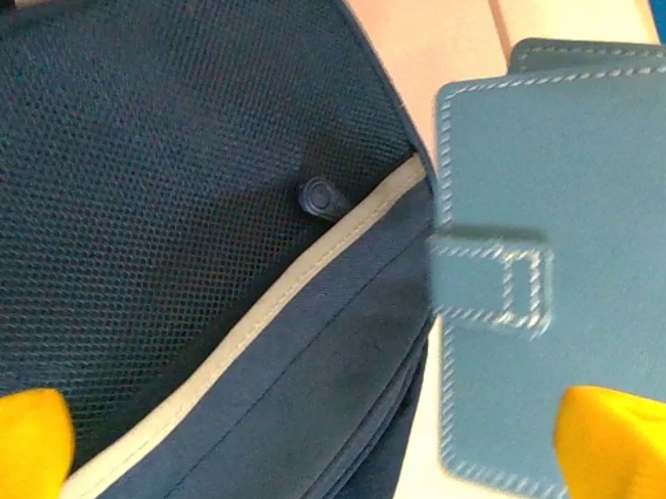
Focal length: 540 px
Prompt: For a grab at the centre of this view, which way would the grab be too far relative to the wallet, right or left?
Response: left

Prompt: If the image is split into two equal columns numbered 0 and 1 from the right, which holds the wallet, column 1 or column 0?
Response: column 0

